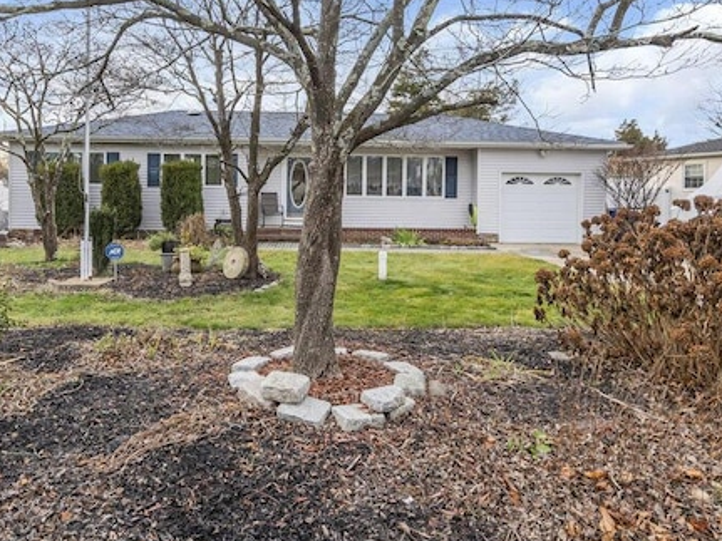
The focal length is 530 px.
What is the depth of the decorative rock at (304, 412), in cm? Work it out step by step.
Edges: (278, 405), (329, 416)
Actual size ≈ 29.0 cm
Size in the image = √((329 - 278)² + (416 - 405)²) = 52 px
Distance from the camera = focal length × actual size / size in the image = 530 × 29.0 / 52 = 295.6 cm
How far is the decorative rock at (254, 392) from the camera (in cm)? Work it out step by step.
Edges: (236, 386), (274, 406)
Actual size ≈ 25.6 cm
Size in the image = √((274 - 236)² + (406 - 386)²) = 43 px
Distance from the camera = focal length × actual size / size in the image = 530 × 25.6 / 43 = 315.5 cm
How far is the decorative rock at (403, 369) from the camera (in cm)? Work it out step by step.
Edges: (384, 365), (422, 370)
Actual size ≈ 26.4 cm
Size in the image = √((422 - 384)² + (370 - 365)²) = 38 px
Distance from the camera = focal length × actual size / size in the image = 530 × 26.4 / 38 = 368.2 cm
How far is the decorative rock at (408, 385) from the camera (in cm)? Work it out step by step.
Edges: (393, 382), (426, 386)
Actual size ≈ 21.1 cm
Size in the image = √((426 - 393)² + (386 - 382)²) = 33 px
Distance from the camera = focal length × actual size / size in the image = 530 × 21.1 / 33 = 338.9 cm
